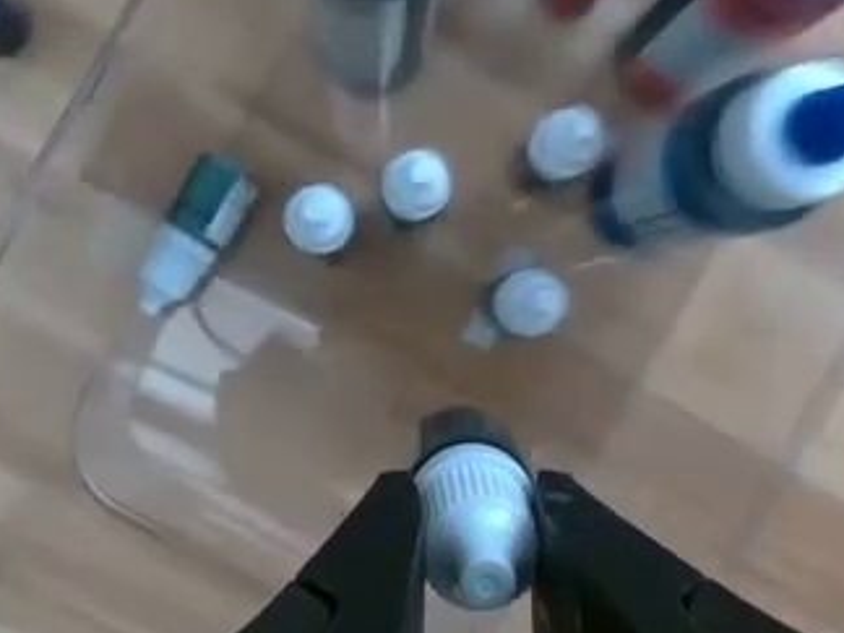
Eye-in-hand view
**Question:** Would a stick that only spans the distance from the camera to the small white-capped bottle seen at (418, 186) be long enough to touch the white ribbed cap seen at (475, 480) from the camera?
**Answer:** Yes

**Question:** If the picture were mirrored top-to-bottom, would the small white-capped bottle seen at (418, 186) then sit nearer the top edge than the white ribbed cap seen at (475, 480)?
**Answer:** No

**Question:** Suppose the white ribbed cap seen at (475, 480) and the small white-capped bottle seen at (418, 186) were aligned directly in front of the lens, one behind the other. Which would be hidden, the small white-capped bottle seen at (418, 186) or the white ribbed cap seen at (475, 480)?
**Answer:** The small white-capped bottle

